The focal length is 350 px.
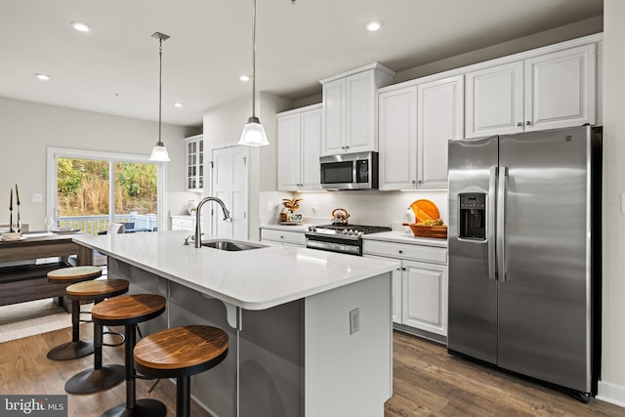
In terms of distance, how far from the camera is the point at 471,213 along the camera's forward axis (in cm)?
265

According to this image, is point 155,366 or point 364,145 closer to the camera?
point 155,366

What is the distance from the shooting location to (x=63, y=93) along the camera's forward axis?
473 centimetres

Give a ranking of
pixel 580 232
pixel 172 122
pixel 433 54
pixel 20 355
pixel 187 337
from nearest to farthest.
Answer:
pixel 187 337 < pixel 580 232 < pixel 20 355 < pixel 433 54 < pixel 172 122

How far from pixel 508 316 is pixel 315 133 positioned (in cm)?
287

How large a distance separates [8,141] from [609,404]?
7.12 meters

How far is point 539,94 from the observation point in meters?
2.65

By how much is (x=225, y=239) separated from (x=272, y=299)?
1.69m

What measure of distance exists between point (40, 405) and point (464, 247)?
3041 millimetres

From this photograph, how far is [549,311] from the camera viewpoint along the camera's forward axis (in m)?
2.26

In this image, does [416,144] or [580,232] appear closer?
[580,232]

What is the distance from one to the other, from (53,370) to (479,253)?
3257mm

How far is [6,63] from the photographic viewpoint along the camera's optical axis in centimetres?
371

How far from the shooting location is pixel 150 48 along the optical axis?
3.32 metres

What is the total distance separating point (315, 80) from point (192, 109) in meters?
2.43

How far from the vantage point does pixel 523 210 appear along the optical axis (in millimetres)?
2365

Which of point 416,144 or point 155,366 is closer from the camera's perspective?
point 155,366

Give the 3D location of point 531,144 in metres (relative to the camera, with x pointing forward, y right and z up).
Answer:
(2.33, 1.47, 0.43)

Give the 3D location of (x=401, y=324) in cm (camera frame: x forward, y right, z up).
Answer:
(328, 84, -110)

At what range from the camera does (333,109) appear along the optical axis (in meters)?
4.01

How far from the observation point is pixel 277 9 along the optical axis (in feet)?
8.59

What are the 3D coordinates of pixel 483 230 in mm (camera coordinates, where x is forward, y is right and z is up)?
(2584, 1277, -167)

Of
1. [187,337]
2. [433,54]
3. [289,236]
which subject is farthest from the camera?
[289,236]
